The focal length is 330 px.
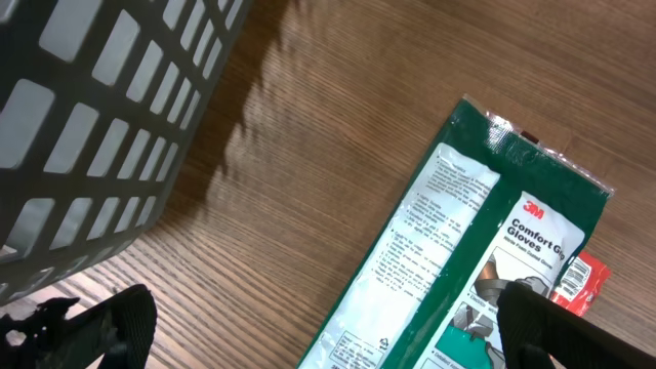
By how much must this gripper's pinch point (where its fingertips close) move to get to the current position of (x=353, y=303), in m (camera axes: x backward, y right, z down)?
(-0.144, 0.018, 0.052)

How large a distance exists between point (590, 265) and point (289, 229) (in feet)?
0.768

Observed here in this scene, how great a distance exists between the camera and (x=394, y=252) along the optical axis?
243mm

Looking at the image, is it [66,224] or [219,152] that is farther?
[219,152]

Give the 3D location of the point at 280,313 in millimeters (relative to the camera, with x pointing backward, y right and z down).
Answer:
(-254, -38, 98)

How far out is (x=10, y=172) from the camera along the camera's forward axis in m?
0.106

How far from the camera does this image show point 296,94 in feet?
0.867

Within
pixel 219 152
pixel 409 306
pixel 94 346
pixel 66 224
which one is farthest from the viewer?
pixel 219 152

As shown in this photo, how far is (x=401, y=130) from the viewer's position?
0.864ft

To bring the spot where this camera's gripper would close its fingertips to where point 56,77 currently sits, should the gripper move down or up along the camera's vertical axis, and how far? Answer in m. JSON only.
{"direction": "up", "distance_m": 0.069}

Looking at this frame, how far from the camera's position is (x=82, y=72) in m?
0.117

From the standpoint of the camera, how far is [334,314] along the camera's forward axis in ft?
0.787

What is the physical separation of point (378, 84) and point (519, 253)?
0.543ft

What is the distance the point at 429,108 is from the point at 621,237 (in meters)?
0.182

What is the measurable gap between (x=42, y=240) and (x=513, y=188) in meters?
0.280

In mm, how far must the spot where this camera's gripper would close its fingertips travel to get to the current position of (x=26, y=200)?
112

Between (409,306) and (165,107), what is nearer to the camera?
(165,107)

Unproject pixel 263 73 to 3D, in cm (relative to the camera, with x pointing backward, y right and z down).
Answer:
(-26.5, -5.2, -8.9)

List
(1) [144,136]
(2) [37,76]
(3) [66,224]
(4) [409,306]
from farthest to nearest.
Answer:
(4) [409,306] > (1) [144,136] > (3) [66,224] > (2) [37,76]

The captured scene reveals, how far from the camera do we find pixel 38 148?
113mm

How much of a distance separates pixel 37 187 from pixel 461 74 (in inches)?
10.79

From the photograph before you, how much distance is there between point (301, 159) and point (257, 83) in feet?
0.231

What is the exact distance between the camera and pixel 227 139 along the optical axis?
262 mm

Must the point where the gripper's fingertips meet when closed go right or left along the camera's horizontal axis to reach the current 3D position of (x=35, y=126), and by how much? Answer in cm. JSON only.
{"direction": "left", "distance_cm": 9.5}

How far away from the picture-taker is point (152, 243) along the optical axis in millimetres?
257

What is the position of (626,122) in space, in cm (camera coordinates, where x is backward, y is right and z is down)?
(-26.6, 24.0, -5.1)

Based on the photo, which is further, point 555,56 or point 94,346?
point 555,56
